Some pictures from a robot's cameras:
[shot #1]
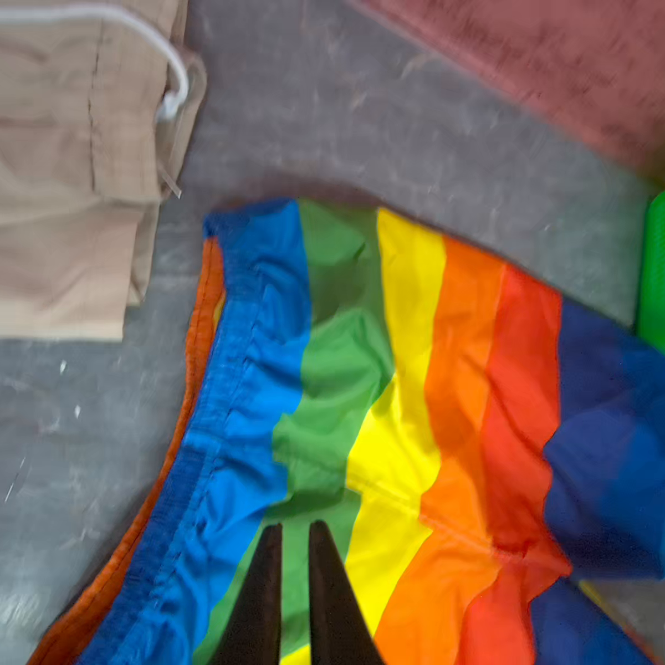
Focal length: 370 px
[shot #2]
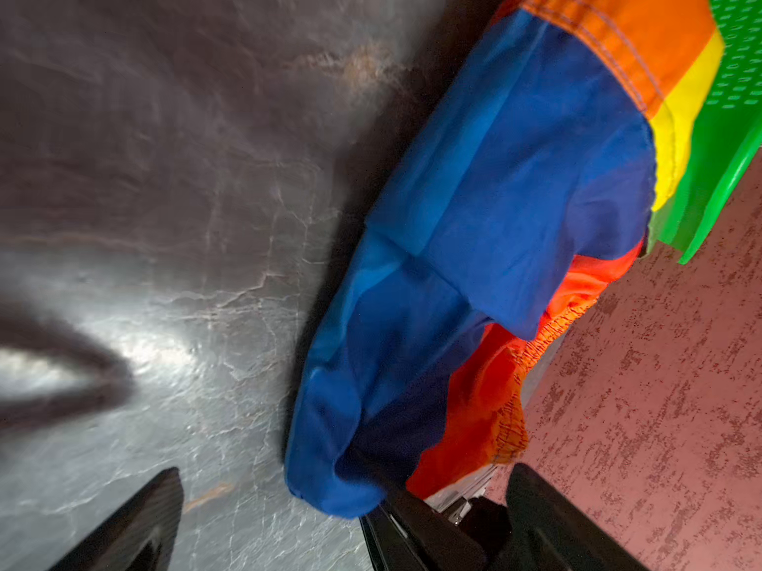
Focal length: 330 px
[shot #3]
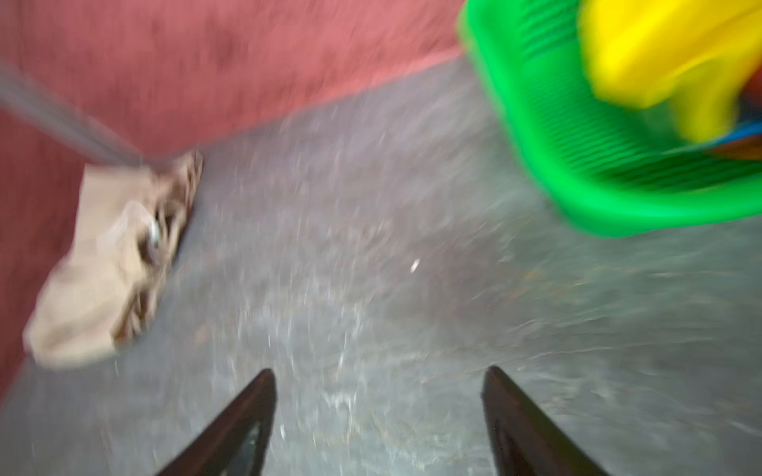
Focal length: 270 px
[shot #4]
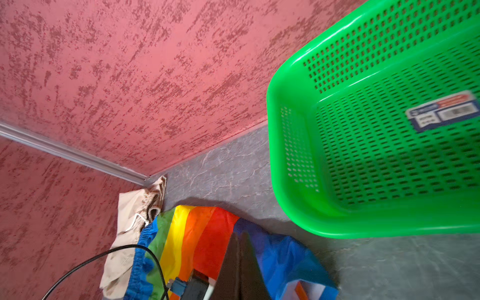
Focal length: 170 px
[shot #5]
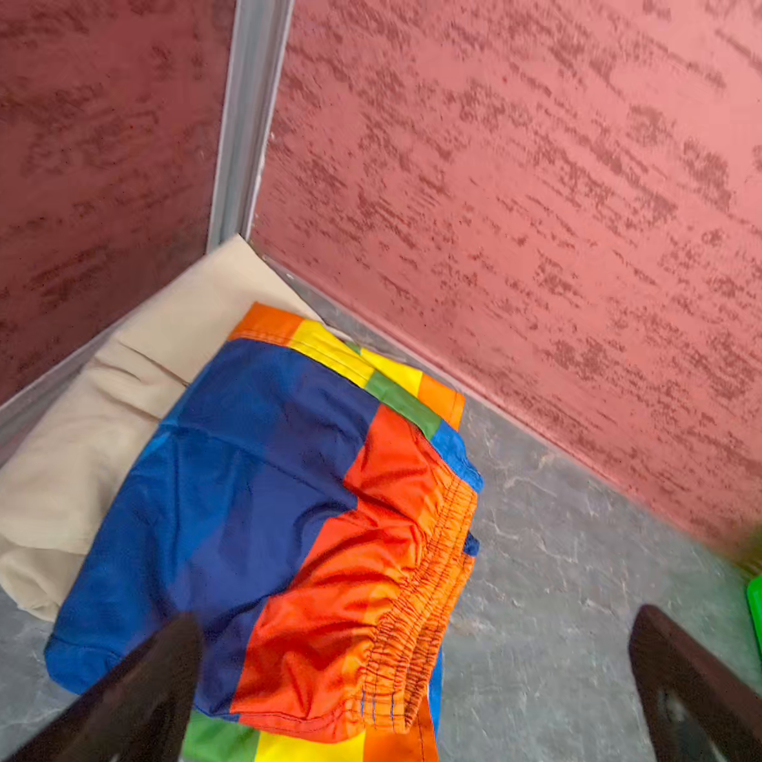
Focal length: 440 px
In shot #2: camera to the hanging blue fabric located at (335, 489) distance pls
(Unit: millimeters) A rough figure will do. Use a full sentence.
The hanging blue fabric located at (335, 489) lies at roughly 141 millimeters from the camera.
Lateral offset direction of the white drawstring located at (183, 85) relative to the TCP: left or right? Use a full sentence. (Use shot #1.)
Relative to the end effector, the white drawstring located at (183, 85) falls on the left.
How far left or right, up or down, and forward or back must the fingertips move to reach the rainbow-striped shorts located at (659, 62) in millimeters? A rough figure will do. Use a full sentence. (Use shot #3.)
Along the gripper's own axes, the rainbow-striped shorts located at (659, 62) is offset from the fingertips by 174 millimeters to the right, 101 millimeters up and 123 millimeters forward.
